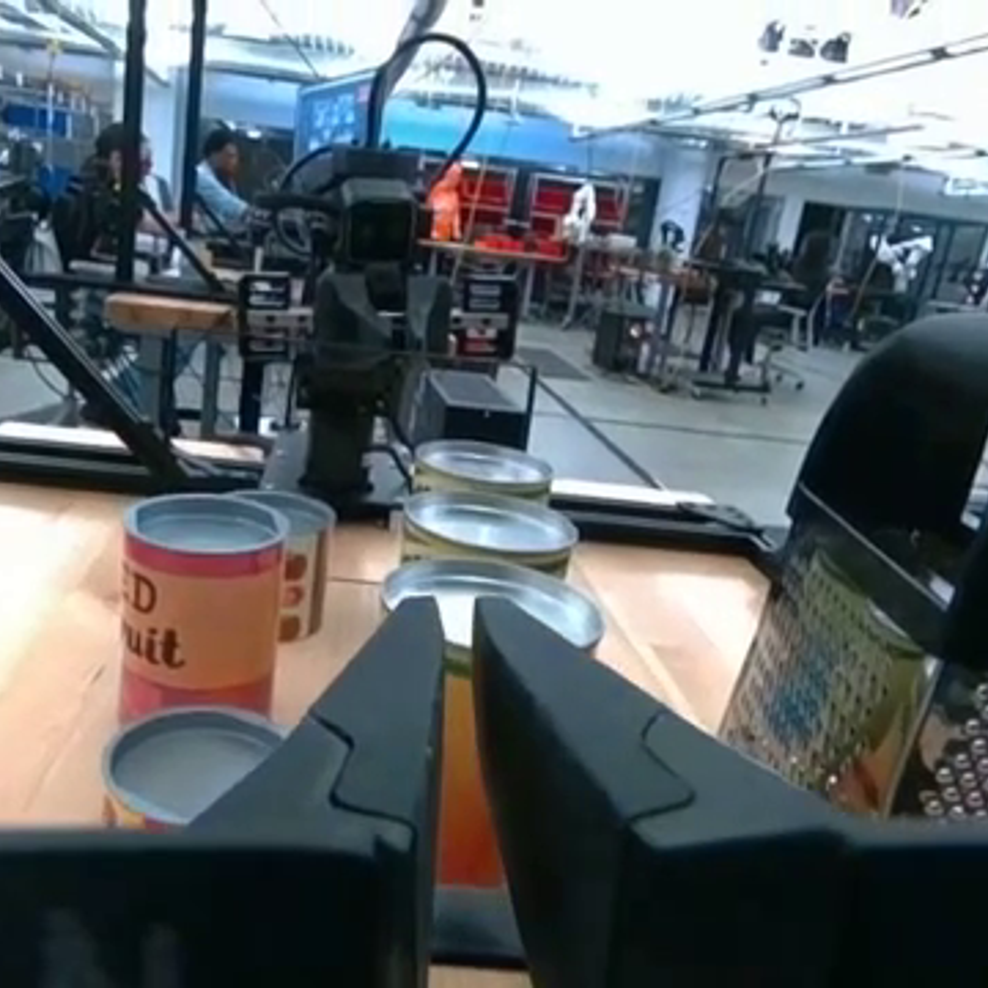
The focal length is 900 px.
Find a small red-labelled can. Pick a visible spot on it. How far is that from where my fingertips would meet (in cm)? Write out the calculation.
Where the fingertips would meet: pixel (468, 647), depth ≈ 10.9 cm
Small red-labelled can: pixel (311, 517), depth ≈ 45.2 cm
Ahead = object depth - fingertip depth = 45.2 - 10.9 = 34.3 cm
Right of the fingertips ≈ -4.6 cm
Down from the fingertips ≈ -0.7 cm
Straight-line distance = sqrt(ahead^2 + right^2 + down^2) = sqrt(34.3^2 + (-4.6)^2 + (-0.7)^2) = 34.6 cm
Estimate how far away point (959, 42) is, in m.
4.739
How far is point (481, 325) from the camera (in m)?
0.598
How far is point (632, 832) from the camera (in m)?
0.062
